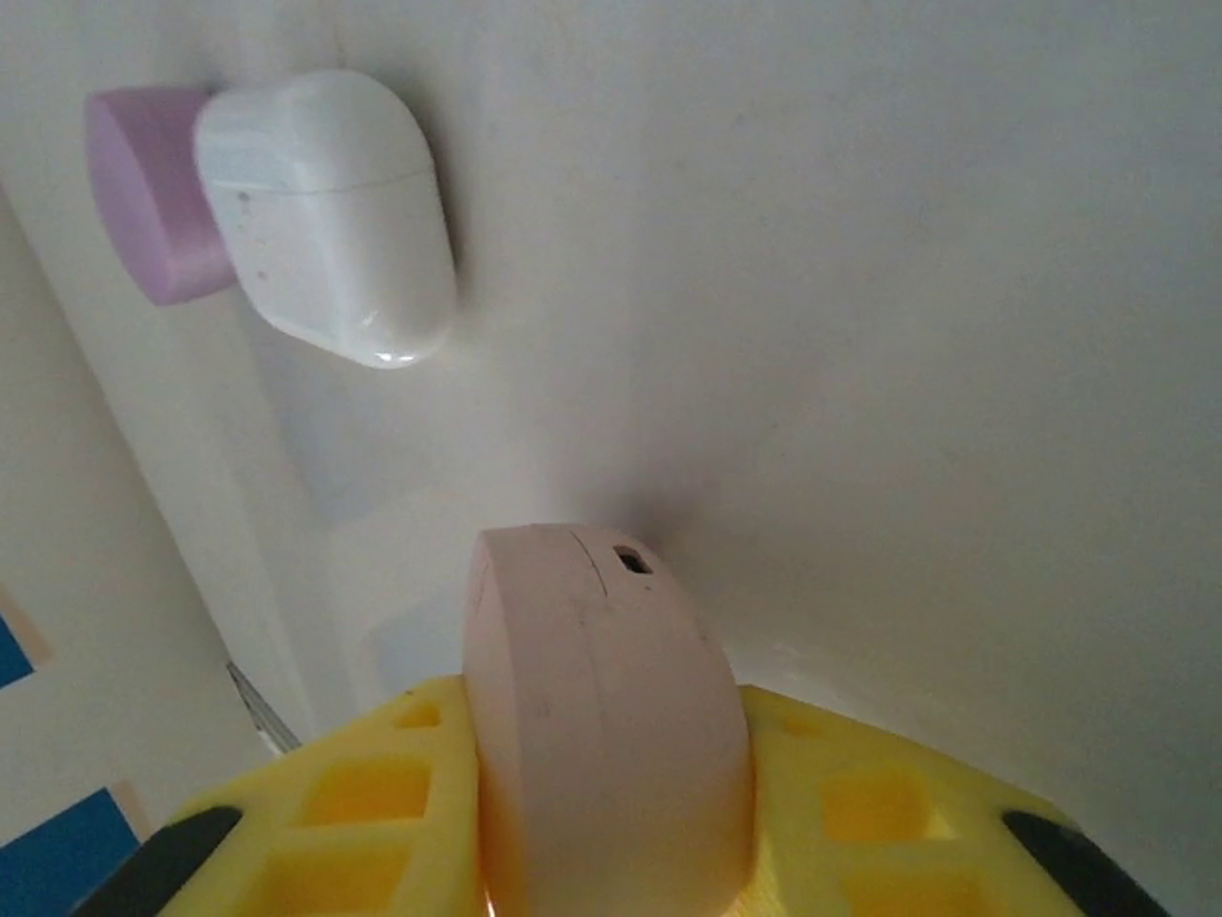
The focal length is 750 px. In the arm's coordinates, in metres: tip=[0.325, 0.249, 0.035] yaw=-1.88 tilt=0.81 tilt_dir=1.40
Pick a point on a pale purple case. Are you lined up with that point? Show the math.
Pale purple case: at (149, 201)
Where the gripper would land, going straight down: (728, 638)
Error right in the image ≈ -0.134 m
Error up in the image ≈ 0.041 m
Image right, in the arm's axes = (cos(yaw), sin(yaw)) = (cos(-1.88), sin(-1.88)) = (-0.304, -0.953)
Image up, in the arm's axes = (-sin(yaw), cos(yaw)) = (0.953, -0.304)
Move = error right · image right + error up · image up = -0.134 · (-0.304, -0.953) + 0.041 · (0.953, -0.304) = (0.080, 0.115) m
Target = tip + move = (0.325, 0.249) + (0.080, 0.115) = (0.405, 0.364) m
Distance to move = √(0.080² + 0.115²) = 0.140 m
Lined up (within 0.02 m)? 0.140 ≥ 0.02, so no
